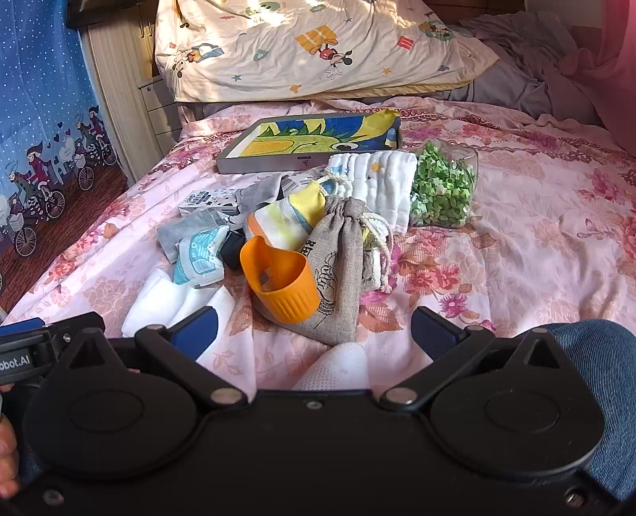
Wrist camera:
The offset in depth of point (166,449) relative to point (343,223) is -20.5 cm.
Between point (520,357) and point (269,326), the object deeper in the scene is point (269,326).
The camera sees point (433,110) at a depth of 72.8 cm.
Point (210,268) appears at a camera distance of 26.7 cm.
